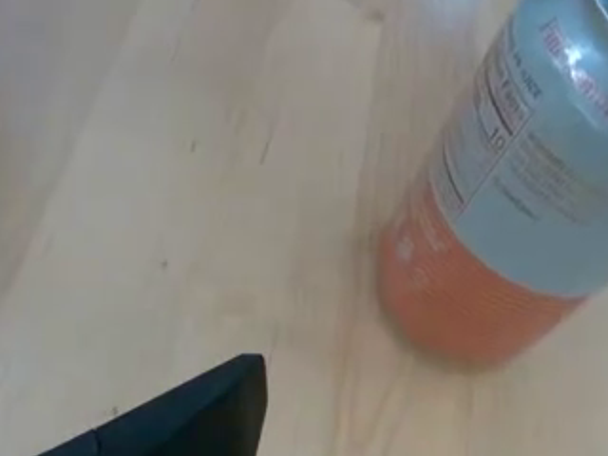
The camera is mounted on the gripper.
Estimate the camera's range to point x=481, y=126. Use cm. 14.0 cm
From the camera, how far is point x=453, y=268 in cm? 16.5 cm
Compute the norm of the vector from point x=375, y=432 to point x=453, y=268. Use cm. 5.8 cm
the depth at point x=16, y=228 in cm? 19.6 cm
